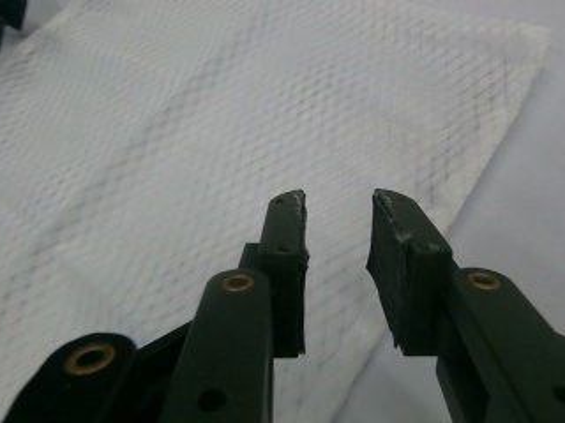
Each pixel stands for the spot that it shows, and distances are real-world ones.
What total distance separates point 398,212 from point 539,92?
126 mm

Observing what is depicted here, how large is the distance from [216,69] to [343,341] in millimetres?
159

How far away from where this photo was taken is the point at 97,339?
6.8 cm

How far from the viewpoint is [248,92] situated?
202 millimetres

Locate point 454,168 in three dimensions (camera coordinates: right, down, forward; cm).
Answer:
(7.1, -1.8, 15.3)

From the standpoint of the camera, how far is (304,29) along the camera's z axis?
0.21 m

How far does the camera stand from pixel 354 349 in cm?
13.2

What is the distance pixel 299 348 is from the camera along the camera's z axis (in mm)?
84

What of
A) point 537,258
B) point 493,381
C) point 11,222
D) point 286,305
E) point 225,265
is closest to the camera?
point 493,381

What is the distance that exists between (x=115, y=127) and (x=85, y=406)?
185mm

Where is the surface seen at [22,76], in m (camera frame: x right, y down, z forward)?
(-0.162, -0.085, 0.255)

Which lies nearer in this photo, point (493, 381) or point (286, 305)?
point (493, 381)

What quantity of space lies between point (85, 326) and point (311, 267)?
0.313ft

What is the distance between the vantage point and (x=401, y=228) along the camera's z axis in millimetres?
81

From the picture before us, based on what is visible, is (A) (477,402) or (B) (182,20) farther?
(B) (182,20)

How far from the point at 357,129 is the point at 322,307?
8.3 cm

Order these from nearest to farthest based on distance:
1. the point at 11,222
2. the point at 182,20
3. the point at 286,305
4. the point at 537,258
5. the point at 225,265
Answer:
1. the point at 286,305
2. the point at 537,258
3. the point at 225,265
4. the point at 11,222
5. the point at 182,20

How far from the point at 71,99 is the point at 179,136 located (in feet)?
0.27

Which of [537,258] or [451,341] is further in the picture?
[537,258]

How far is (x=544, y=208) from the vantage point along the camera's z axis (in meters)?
0.14

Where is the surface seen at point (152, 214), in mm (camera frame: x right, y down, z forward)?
(-58, 1, 181)

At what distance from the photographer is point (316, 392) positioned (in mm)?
129

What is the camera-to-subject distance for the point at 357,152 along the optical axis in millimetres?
169
